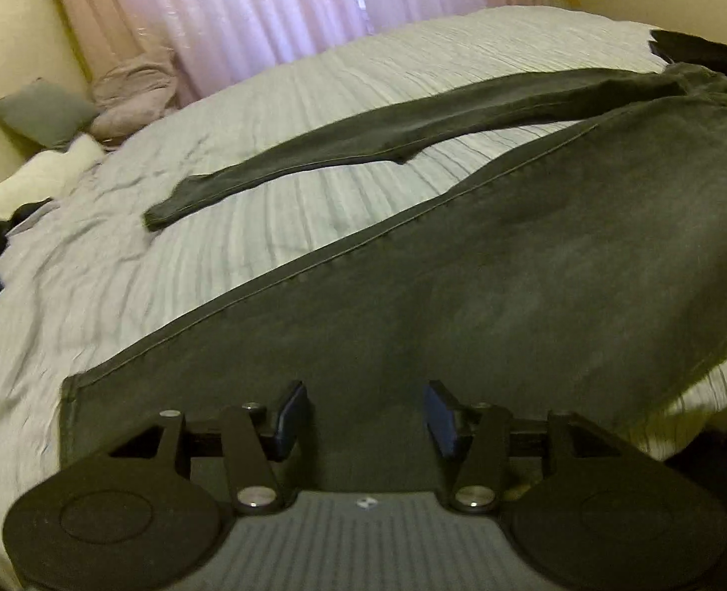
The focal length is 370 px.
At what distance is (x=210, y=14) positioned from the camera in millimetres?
1397

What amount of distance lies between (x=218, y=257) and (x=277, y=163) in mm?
155

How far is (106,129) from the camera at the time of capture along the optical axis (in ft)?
3.807

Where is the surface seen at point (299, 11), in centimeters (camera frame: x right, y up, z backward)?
(-34.1, 149.7, -151.5)

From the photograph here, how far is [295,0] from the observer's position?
4.830 feet

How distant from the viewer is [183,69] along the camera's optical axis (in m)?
1.542

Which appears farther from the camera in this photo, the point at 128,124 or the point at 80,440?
the point at 128,124

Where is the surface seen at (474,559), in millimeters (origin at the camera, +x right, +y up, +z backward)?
(18, -43, -48)

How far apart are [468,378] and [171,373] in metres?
0.173

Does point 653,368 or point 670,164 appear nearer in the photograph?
point 653,368

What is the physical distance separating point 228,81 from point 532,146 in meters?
1.950

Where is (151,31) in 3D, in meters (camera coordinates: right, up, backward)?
(-1.114, 1.395, -1.342)

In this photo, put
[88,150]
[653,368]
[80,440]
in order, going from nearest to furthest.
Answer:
1. [653,368]
2. [80,440]
3. [88,150]

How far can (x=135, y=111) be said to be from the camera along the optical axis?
1.204 metres

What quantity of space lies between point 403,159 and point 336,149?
82 mm

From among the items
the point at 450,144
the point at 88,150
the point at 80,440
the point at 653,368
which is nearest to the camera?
the point at 653,368

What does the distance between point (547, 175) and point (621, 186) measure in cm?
5.5

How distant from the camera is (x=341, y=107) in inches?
21.59

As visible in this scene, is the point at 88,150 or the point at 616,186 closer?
the point at 616,186

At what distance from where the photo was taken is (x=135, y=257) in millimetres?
351

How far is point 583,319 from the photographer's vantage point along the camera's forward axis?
15.7cm

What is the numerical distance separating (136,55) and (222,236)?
6.125 ft

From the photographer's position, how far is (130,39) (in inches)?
52.22
